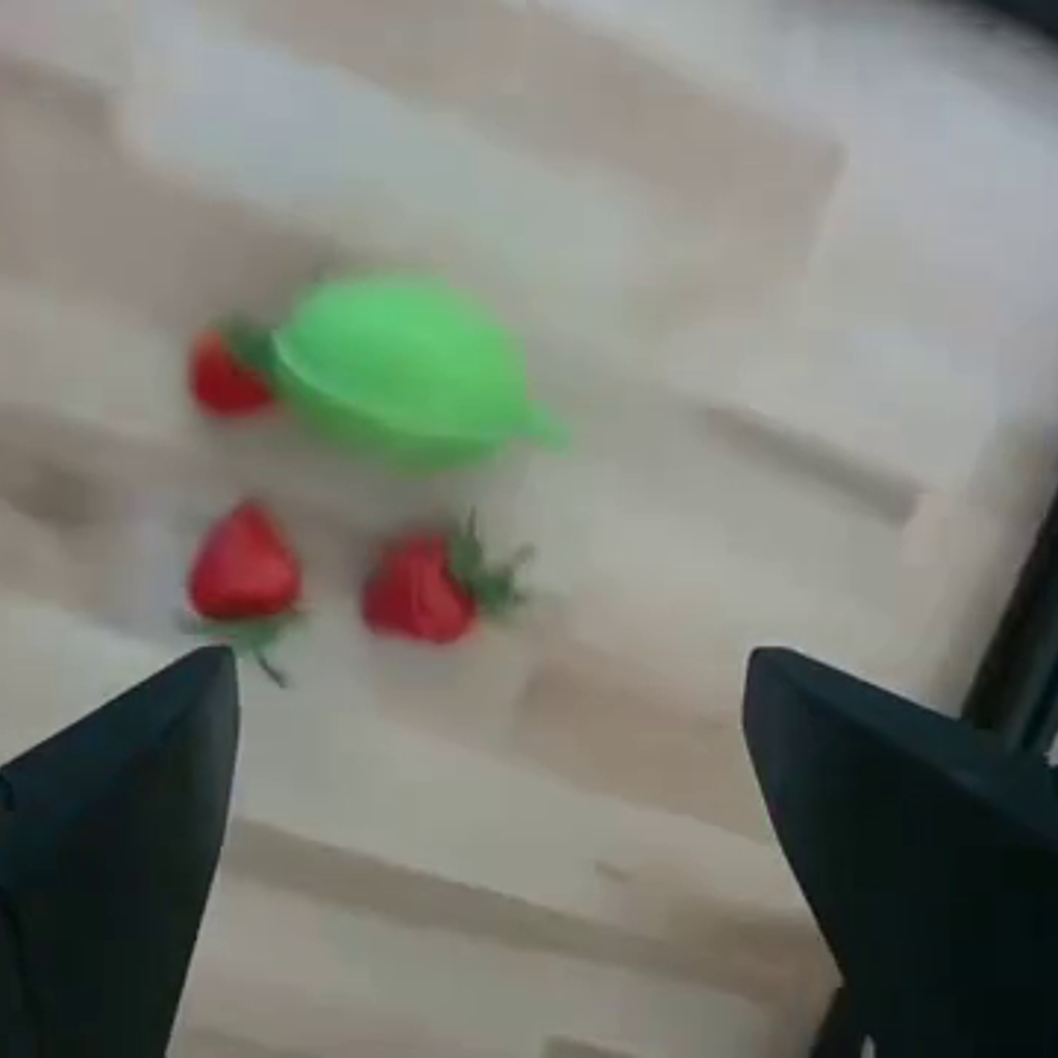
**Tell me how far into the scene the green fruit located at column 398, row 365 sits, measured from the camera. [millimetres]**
Approximately 249 millimetres.

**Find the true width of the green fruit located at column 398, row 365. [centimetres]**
Approximately 7 centimetres.

